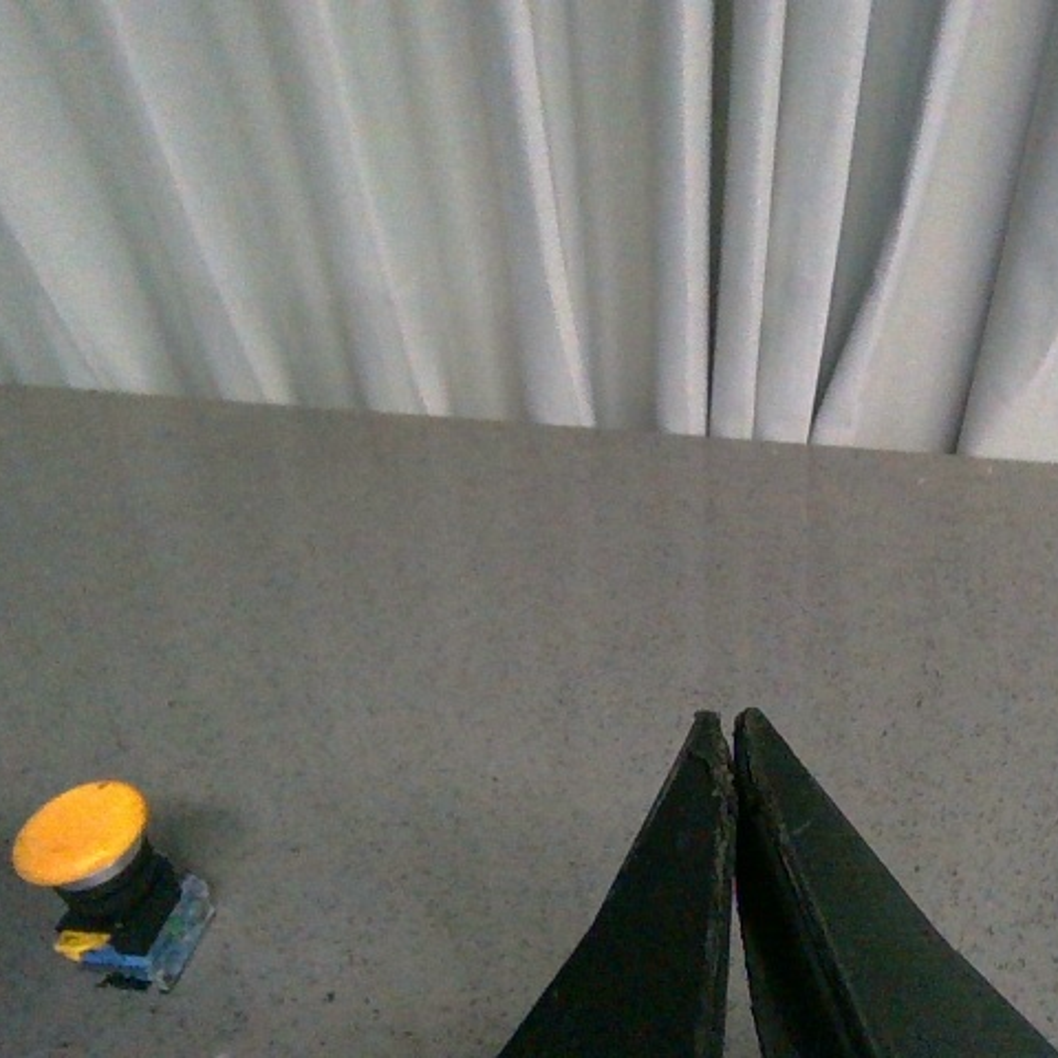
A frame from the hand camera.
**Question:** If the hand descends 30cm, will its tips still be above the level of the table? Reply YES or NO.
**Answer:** NO

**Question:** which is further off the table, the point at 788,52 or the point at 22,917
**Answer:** the point at 788,52

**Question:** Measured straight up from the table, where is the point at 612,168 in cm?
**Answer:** 18.2cm

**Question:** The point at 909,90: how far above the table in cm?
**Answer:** 23.4cm

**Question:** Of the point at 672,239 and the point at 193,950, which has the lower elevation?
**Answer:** the point at 193,950

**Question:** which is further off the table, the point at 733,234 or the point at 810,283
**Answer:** the point at 733,234

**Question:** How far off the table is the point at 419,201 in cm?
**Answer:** 15.9cm

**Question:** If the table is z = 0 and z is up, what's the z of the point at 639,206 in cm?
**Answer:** 16.0cm

